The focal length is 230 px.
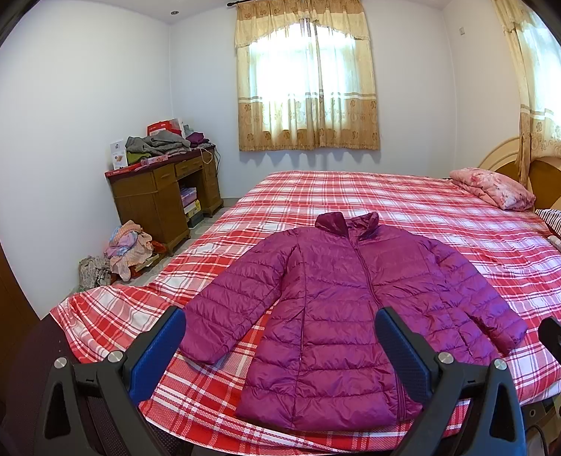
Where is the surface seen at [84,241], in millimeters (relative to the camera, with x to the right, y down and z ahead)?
(-1634, 82, 1389)

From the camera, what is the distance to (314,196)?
3.644 ft

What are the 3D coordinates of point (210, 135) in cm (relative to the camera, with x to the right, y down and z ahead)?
(-82.9, -111.7, 248.7)

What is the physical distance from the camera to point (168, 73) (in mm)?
2169

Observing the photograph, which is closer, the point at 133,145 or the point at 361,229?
the point at 361,229

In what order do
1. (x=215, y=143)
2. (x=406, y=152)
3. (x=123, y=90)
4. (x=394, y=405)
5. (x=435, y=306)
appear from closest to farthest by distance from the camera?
(x=394, y=405)
(x=435, y=306)
(x=123, y=90)
(x=406, y=152)
(x=215, y=143)

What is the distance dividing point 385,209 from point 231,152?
6.928 ft

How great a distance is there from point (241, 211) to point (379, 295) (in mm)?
683

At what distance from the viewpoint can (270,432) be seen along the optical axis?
0.211 meters

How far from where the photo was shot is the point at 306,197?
1.093 m

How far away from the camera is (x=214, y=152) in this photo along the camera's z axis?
255.5 cm

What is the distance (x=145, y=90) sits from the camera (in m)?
1.883

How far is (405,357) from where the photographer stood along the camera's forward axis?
7.3cm

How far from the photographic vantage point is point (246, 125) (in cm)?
232.9

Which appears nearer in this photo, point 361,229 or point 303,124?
point 361,229

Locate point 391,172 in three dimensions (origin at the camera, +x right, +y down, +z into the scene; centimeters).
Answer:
(123.1, -62.5, 229.0)

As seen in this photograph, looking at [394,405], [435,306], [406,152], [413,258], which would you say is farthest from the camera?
[406,152]

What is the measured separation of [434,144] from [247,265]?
8.320ft

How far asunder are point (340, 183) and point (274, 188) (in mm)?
385

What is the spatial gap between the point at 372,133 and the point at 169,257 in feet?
7.525

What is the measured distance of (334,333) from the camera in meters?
0.349

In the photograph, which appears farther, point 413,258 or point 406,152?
point 406,152

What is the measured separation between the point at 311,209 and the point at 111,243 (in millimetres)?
1632
